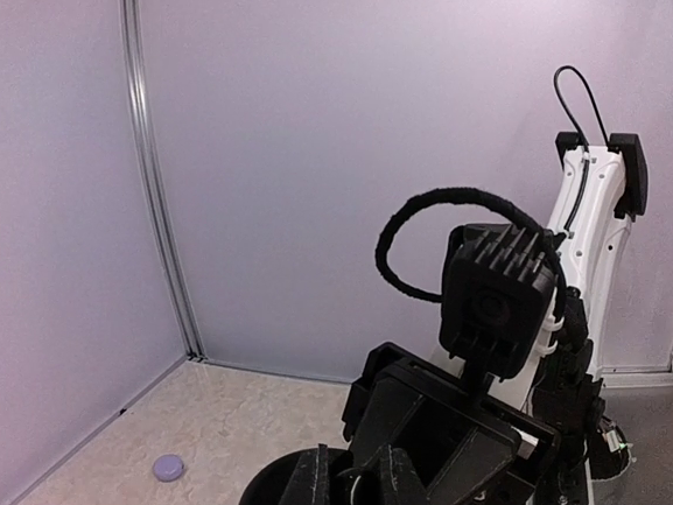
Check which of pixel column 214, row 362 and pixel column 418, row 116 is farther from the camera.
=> pixel column 214, row 362
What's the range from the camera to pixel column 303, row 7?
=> 23.7 in
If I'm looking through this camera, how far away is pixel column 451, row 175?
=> 23.9 in
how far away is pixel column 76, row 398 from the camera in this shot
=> 24.6 in
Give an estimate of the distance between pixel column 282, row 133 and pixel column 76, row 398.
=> 24.2 in
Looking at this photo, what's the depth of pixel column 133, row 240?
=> 30.9 in
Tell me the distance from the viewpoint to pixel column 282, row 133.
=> 27.1 in
